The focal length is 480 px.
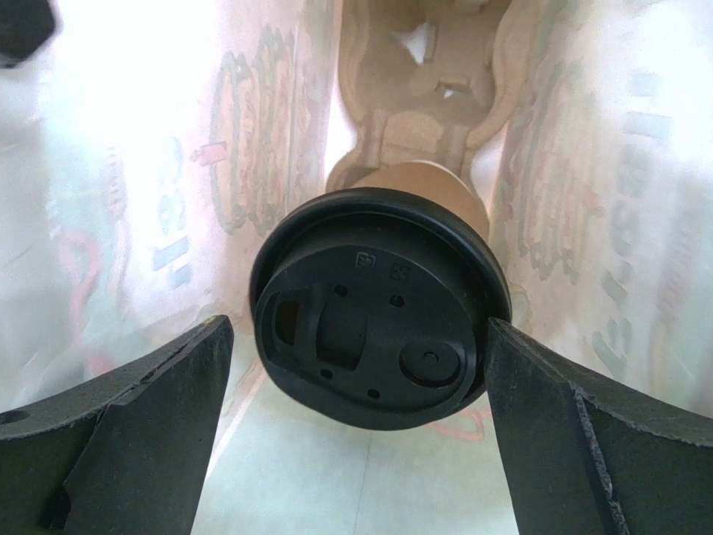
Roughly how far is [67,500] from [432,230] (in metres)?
0.109

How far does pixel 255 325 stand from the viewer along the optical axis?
0.516 ft

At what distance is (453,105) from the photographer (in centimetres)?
28.4

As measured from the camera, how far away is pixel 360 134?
0.301 meters

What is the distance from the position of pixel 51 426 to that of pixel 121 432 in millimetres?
15

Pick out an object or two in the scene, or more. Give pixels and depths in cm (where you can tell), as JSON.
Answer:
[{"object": "bag walls", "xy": [647, 190]}, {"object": "tray", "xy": [425, 84], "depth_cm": 28.5}, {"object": "coffee", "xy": [379, 307], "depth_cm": 14.3}]

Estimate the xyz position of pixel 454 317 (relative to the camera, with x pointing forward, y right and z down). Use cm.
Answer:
(13.7, 2.8, 1.4)

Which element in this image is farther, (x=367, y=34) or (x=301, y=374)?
(x=367, y=34)

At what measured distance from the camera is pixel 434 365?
145mm

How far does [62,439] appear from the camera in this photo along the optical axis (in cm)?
6.5

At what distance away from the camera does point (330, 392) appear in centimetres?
15.9

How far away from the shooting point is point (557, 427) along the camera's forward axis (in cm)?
9.3

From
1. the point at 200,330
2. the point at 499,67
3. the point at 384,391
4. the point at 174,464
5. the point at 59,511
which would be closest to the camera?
the point at 59,511

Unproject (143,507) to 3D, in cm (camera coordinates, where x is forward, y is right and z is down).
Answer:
(8.9, -4.0, 4.5)

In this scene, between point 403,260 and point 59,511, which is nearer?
point 59,511

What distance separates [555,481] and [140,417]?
80 mm

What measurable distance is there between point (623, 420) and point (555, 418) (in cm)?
2.0

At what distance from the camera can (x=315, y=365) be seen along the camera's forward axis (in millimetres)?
156
